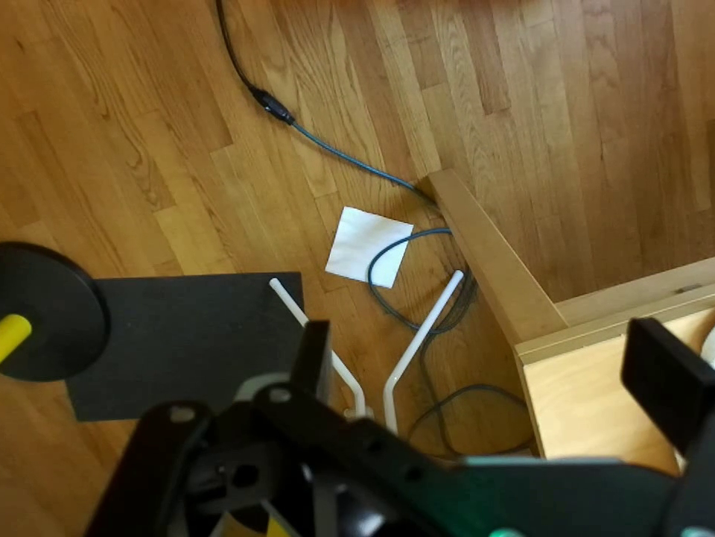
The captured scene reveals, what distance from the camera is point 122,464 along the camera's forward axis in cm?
9.5

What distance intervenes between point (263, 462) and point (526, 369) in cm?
42.9

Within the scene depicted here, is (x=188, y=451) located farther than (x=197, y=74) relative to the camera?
No

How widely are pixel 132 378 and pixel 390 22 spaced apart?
3.400 ft

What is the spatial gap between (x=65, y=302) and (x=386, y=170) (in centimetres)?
78.6

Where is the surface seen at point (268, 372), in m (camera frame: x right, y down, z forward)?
(-0.224, 0.263, 1.388)

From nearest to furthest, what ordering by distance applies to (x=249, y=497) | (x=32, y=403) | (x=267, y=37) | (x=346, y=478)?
(x=346, y=478) → (x=249, y=497) → (x=267, y=37) → (x=32, y=403)

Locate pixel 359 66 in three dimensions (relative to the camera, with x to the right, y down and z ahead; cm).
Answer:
(0.5, -40.6, 110.0)

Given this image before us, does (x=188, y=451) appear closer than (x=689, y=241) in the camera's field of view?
Yes

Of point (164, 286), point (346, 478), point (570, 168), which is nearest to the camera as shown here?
point (346, 478)

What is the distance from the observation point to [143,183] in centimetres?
119.0

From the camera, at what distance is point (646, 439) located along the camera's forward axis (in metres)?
0.546

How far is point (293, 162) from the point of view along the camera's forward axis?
46.19 inches

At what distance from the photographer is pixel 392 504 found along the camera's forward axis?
0.079 m

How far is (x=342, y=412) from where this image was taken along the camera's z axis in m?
1.441

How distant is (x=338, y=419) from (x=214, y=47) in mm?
1111

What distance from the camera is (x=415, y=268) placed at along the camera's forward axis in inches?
50.37

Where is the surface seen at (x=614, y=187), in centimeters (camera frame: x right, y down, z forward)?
(58.1, -18.3, 121.4)

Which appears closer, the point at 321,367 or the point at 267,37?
the point at 321,367

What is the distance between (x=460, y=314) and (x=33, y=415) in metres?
1.123

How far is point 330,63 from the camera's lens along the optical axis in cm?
109.9

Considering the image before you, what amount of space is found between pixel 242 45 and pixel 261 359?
72.6 cm

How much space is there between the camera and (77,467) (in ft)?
4.977
